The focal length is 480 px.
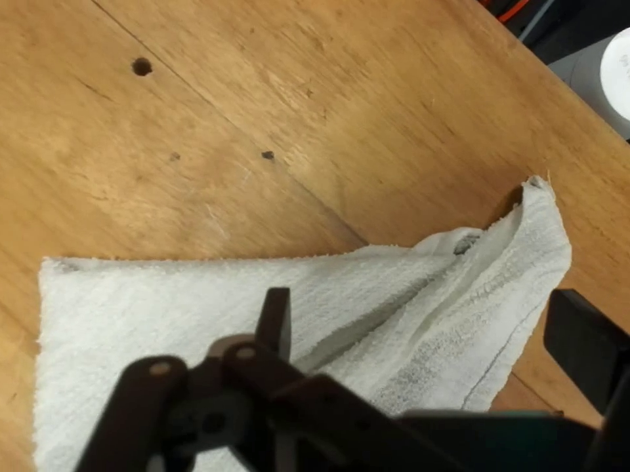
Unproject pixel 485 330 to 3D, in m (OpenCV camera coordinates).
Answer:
(0.091, 0.050, 0.252)

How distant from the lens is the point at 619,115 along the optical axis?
284 mm

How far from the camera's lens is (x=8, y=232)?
24.2 cm

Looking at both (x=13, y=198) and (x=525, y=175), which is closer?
(x=13, y=198)

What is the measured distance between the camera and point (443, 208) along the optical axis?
0.263 metres

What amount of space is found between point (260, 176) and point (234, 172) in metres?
0.013

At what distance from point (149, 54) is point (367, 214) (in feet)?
0.457

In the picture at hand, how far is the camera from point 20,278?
0.241 metres

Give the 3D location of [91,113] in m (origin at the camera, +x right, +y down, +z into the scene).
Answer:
(-0.113, -0.062, 0.247)

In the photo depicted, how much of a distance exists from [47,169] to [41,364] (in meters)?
0.095

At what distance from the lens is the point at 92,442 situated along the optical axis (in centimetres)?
8.7

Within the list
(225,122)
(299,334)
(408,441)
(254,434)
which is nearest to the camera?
(408,441)

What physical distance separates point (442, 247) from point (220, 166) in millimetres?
121

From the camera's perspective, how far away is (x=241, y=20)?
0.840 ft

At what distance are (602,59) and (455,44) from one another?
9.6cm

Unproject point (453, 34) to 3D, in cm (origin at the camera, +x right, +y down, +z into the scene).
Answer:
(7.7, -11.2, 26.6)

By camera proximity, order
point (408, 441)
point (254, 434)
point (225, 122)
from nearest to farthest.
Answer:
point (408, 441) < point (254, 434) < point (225, 122)

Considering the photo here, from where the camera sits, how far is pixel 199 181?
0.251 meters

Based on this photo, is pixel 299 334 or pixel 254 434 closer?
pixel 254 434

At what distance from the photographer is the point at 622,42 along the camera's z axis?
28.9 centimetres

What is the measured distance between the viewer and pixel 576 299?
143 mm

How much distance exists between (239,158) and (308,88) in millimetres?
53
